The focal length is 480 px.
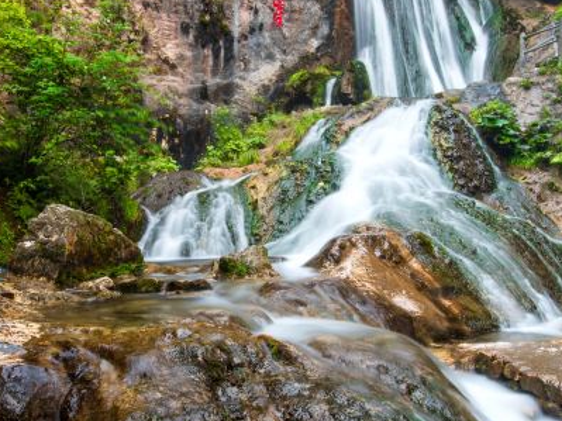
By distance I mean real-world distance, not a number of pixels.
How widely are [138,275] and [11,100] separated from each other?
3245 millimetres

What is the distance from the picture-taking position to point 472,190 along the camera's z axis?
1045 centimetres

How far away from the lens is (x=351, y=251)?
6807 millimetres

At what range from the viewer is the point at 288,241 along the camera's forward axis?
9.25m

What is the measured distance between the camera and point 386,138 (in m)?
11.9

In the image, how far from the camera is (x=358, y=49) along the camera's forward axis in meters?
20.1

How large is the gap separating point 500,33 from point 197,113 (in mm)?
13191

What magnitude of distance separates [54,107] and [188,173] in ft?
20.0

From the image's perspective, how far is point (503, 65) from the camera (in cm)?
1882

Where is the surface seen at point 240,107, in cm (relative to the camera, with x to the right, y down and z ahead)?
(-158, -366, 1745)

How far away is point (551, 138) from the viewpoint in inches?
466

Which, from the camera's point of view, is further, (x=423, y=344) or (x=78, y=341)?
(x=423, y=344)

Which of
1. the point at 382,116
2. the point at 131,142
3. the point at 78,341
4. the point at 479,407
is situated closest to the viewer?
the point at 78,341

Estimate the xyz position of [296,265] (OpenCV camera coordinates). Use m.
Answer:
(0.19, 0.86, 7.52)

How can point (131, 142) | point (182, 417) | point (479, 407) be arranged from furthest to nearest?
point (131, 142) → point (479, 407) → point (182, 417)

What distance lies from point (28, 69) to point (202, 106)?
10.5m

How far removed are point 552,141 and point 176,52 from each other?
1177 cm

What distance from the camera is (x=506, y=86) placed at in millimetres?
13662

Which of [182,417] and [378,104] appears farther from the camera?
[378,104]

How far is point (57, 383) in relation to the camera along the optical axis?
2940mm

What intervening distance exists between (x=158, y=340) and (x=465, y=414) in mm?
2332

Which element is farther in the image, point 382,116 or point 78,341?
point 382,116

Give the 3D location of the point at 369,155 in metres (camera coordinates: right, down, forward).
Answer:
(1.95, -1.24, 11.47)
